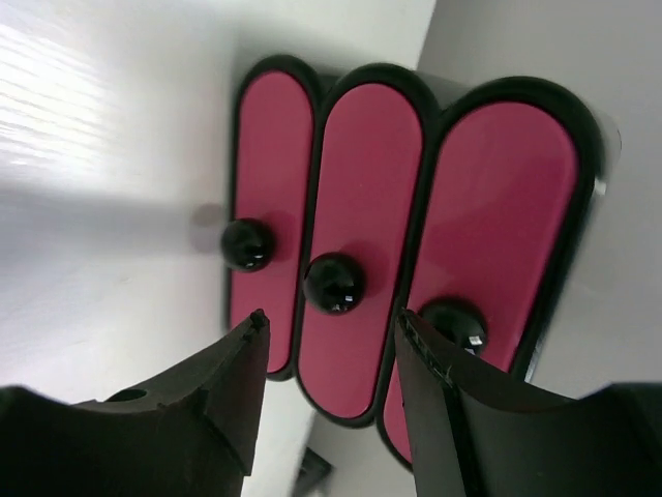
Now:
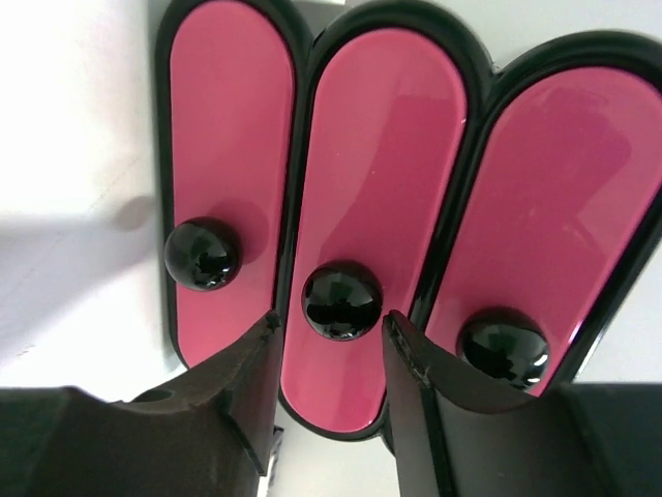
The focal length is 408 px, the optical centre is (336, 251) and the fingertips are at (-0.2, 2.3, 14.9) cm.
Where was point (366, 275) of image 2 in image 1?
[351, 263]
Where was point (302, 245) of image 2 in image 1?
[315, 243]
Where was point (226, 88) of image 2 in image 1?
[272, 130]
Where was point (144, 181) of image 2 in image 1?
[218, 194]
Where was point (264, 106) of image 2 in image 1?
[294, 141]
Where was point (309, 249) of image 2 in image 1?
[320, 245]
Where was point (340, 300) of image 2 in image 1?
[331, 282]
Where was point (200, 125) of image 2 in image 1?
[256, 155]
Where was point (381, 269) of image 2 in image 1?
[367, 262]
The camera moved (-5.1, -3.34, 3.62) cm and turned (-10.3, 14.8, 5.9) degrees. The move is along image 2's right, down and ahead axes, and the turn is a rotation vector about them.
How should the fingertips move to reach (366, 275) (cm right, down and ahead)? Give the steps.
Match in image 1: (351, 263)
Lens distortion: small
Corrected for the turn = (351, 263) rotated by (10.3, -14.8, -5.9) degrees = (241, 192)
Disparity in x = 241 - 366 = -125 px
Pixels from centre = 241 - 336 = -95 px
Depth = (focal length * move right - pixels from centre * move ahead) / disparity = (408 * (-5.1) - (-95) * 3.62) / (-125) = (-2080.8 - (-343.9)) / (-125) = -1736.9 / (-125) = 13.9 cm
Right of the camera = (x - centre x) * depth / focal length = (366 - 336) * 13.9 / 408 = 1.0 cm
Down from the camera = (y - centre y) * depth / focal length = (275 - 251) * 13.9 / 408 = 0.8 cm
Offset = (right, down, depth) - fingertips = (1.0, 0.8, 13.9) - (-0.2, 2.3, 14.9) = (1.2, -1.5, -1.0) cm
Between the fingers? maybe
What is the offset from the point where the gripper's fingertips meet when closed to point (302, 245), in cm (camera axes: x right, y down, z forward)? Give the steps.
Match in image 1: (315, 243)
Lens distortion: small
Corrected for the turn = (315, 243) rotated by (10.3, -14.8, -5.9) degrees = (199, 174)
Disparity in x = 199 - 302 = -103 px
Pixels from centre = 199 - 336 = -137 px
Depth = (focal length * move right - pixels from centre * move ahead) / disparity = (408 * (-5.1) - (-137) * 3.62) / (-103) = (-2080.8 - (-495.94)) / (-103) = -1584.86 / (-103) = 15.4 cm
Right of the camera = (x - centre x) * depth / focal length = (302 - 336) * 15.4 / 408 = -1.3 cm
Down from the camera = (y - centre y) * depth / focal length = (245 - 251) * 15.4 / 408 = -0.2 cm
Offset = (right, down, depth) - fingertips = (-1.3, -0.2, 15.4) - (-0.2, 2.3, 14.9) = (-1.1, -2.5, 0.5) cm
Between the fingers? no
